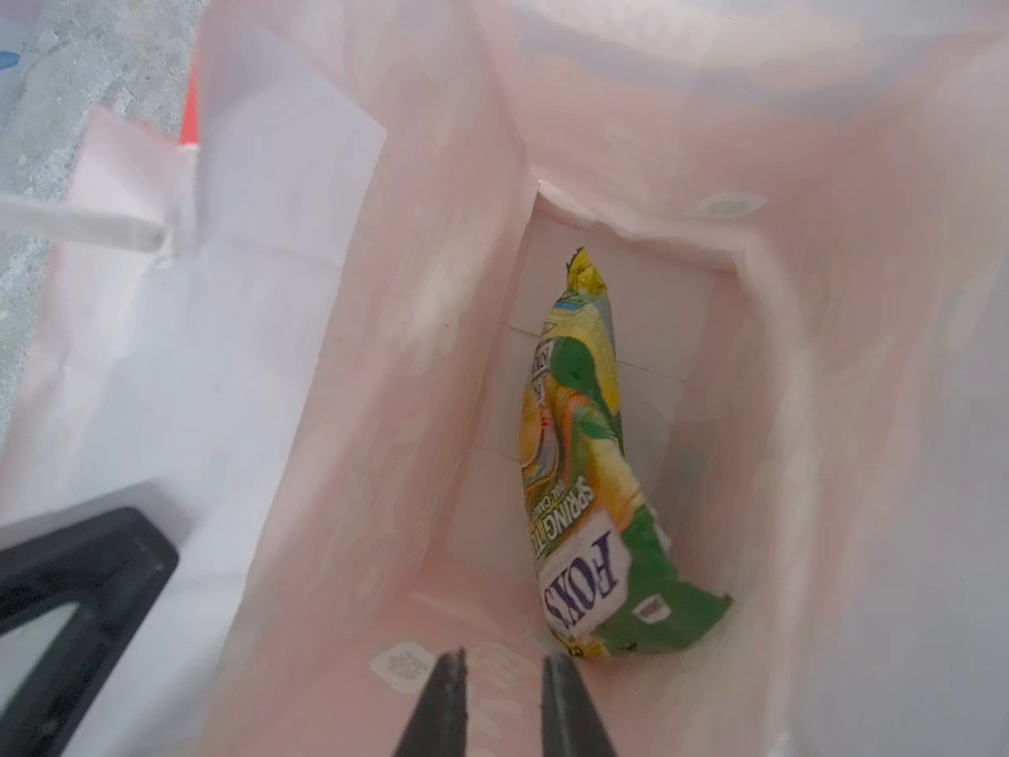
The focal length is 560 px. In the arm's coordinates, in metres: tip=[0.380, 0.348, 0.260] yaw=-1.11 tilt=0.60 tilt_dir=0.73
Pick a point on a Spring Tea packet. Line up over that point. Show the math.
Spring Tea packet: pixel (598, 548)
Where the gripper would land: (556, 536)
Offset right in the image ~ 0.017 m
Offset up in the image ~ 0.000 m
Image right, in the arm's axes = (cos(yaw), sin(yaw)) = (cos(-1.11), sin(-1.11)) = (0.445, -0.896)
Image up, in the arm's axes = (-sin(yaw), cos(yaw)) = (0.896, 0.445)
Move = offset right * image right + offset up * image up = 0.017 * (0.445, -0.896) + 0.000 * (0.896, 0.445) = (0.008, -0.015) m
Target = tip + move = (0.380, 0.348) + (0.008, -0.015) = (0.388, 0.333) m
Length of the move = sqrt(0.008**2 + (-0.015)**2) = 0.017 m
Lined up already (within 0.02 m)? 0.017 < 0.02, so yes
